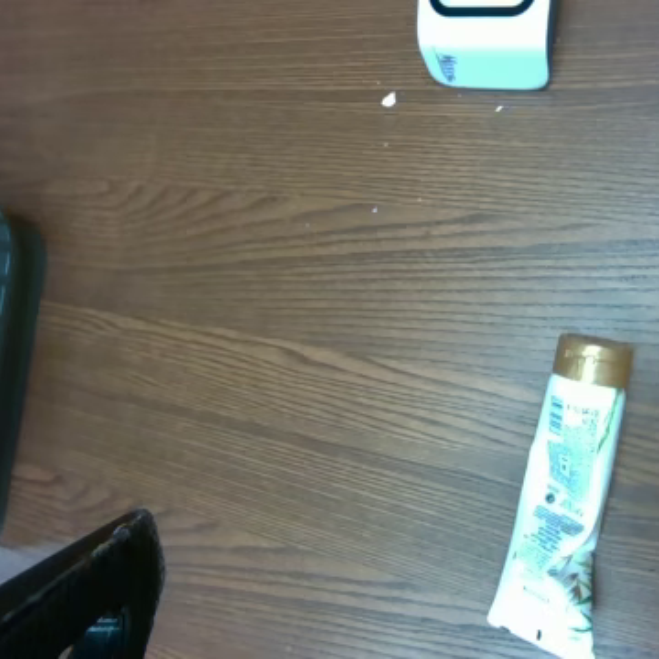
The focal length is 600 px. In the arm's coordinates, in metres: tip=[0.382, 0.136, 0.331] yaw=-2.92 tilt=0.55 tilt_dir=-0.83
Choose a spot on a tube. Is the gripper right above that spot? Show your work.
Tube: at (540, 610)
Spot straight below the gripper: (556, 402)
Offset right in the picture: about -0.011 m
Offset up in the picture: about -0.137 m
Picture right, in the arm's axes = (cos(yaw), sin(yaw)) = (cos(-2.92), sin(-2.92)) = (-0.976, -0.220)
Picture up, in the arm's axes = (-sin(yaw), cos(yaw)) = (0.220, -0.976)
Move = offset right * picture right + offset up * picture up = -0.011 * (-0.976, -0.220) + (-0.137) * (0.220, -0.976) = (-0.019, 0.136) m
Goal = tip + move = (0.382, 0.136) + (-0.019, 0.136) = (0.363, 0.272) m
Distance to move = sqrt((-0.019)^2 + 0.136^2) = 0.137 m
Lined up (within 0.02 m)? 0.137 >= 0.02, so no
